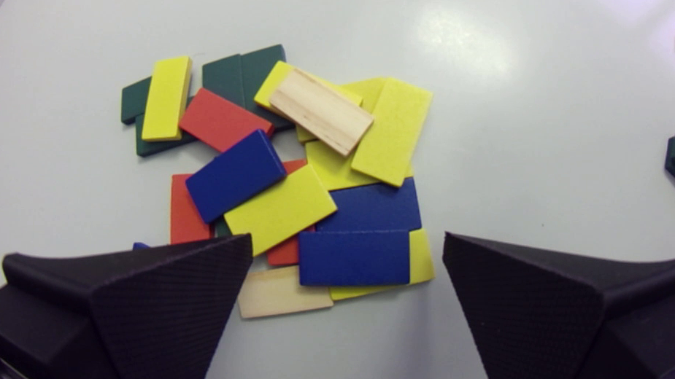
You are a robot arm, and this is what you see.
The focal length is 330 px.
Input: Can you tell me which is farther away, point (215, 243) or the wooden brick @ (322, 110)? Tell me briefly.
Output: I think the wooden brick @ (322, 110).
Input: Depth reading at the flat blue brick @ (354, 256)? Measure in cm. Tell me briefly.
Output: 12.5 cm.
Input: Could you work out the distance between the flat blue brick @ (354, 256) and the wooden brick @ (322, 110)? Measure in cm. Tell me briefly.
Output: It comes to 5.8 cm.
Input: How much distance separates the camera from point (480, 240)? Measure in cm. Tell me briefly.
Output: Close to 9.5 cm.
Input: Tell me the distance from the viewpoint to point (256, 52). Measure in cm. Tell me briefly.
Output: 14.5 cm or so.
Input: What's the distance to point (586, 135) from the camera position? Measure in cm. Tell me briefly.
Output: Roughly 13.0 cm from the viewpoint.
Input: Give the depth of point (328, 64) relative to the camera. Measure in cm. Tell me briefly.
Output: Point (328, 64) sits about 14.6 cm away.
